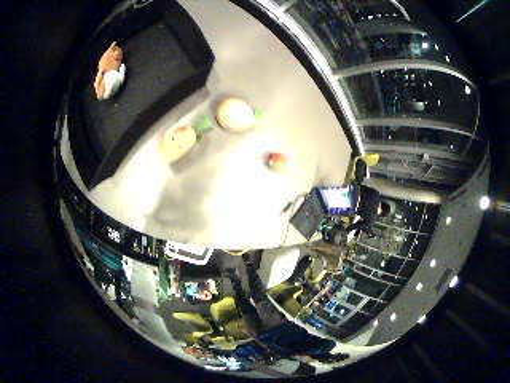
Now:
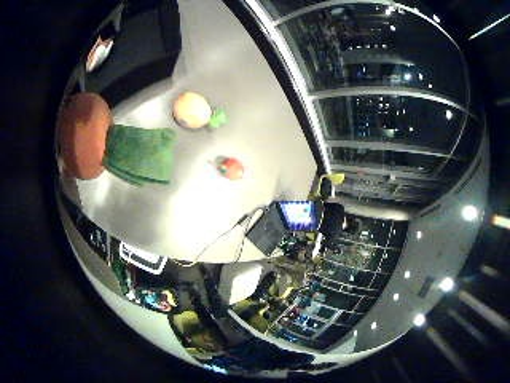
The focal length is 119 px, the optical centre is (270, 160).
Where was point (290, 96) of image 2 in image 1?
[316, 78]
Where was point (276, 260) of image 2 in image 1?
[313, 244]
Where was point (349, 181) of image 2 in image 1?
[384, 160]
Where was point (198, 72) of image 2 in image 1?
[230, 75]
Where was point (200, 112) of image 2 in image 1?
[242, 115]
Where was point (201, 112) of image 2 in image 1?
[244, 115]
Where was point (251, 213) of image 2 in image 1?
[294, 200]
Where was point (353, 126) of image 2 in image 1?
[382, 102]
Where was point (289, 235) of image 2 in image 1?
[327, 219]
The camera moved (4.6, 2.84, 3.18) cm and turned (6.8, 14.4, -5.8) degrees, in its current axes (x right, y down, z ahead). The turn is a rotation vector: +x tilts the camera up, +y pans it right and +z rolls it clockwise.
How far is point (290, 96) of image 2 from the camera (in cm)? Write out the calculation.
In image 1: (316, 78)
Lens distortion: too large to triangulate
Depth ≈ 211.0 cm
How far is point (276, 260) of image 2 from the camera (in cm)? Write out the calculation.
In image 1: (313, 244)
Lens distortion: too large to triangulate
Depth ≈ 125.3 cm
